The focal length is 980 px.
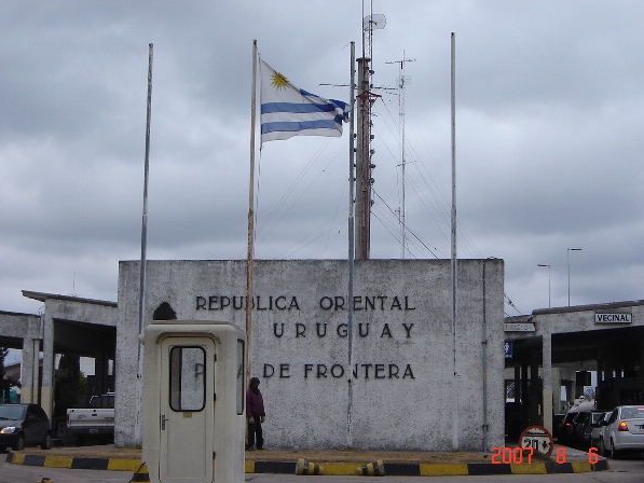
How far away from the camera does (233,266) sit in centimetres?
2512

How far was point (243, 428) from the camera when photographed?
14.2 m

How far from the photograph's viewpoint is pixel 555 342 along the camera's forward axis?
41.7 meters

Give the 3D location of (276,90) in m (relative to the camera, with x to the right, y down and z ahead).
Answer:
(-1.10, -3.68, 23.71)

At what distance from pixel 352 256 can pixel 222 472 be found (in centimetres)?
1094

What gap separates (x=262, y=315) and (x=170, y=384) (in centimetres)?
1147

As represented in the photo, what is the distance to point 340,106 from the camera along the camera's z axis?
2379 centimetres

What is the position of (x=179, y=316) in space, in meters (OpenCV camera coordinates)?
(-3.68, 1.94, 25.23)

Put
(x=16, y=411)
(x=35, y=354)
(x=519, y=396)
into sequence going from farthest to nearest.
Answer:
1. (x=519, y=396)
2. (x=35, y=354)
3. (x=16, y=411)

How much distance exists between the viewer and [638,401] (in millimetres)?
39080

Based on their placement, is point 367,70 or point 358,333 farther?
point 367,70

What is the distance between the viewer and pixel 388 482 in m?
17.4

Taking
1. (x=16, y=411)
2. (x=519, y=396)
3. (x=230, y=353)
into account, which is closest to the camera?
(x=230, y=353)

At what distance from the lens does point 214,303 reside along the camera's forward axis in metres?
25.1

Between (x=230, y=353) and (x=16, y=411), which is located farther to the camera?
(x=16, y=411)

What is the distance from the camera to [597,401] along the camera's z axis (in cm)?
4917

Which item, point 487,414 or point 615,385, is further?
point 615,385

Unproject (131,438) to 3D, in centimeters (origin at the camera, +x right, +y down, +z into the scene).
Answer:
(-485, 500, 2481)

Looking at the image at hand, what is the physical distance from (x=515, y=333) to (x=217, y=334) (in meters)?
20.9

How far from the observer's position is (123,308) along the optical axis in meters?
25.4

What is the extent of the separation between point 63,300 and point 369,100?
40.9 ft

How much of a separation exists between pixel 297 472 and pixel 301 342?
652 cm

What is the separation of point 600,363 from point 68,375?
29.6m
